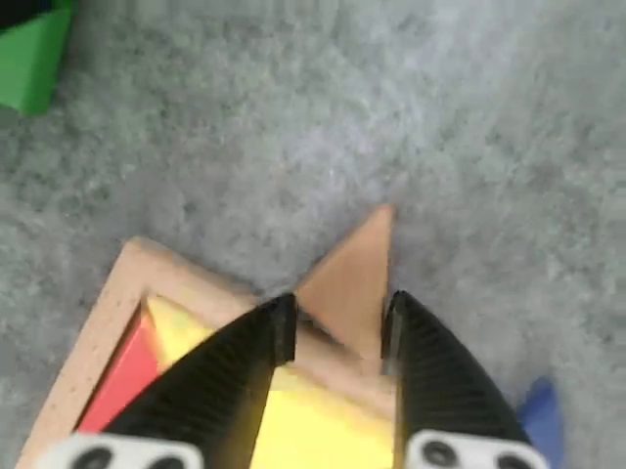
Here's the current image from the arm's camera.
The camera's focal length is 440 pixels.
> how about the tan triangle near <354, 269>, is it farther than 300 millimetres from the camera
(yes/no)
no
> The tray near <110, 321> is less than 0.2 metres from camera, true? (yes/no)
yes
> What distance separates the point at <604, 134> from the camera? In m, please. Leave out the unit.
0.116
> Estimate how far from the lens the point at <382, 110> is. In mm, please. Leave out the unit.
113
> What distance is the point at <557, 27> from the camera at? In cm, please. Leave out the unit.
10.8
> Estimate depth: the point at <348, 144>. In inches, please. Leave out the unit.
4.6
